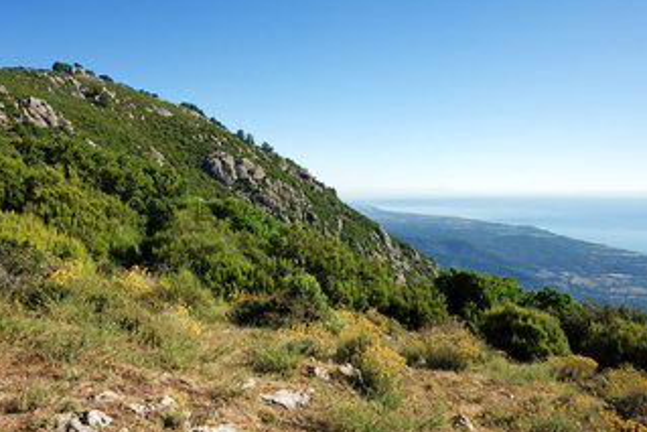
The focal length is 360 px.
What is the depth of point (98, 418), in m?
3.498
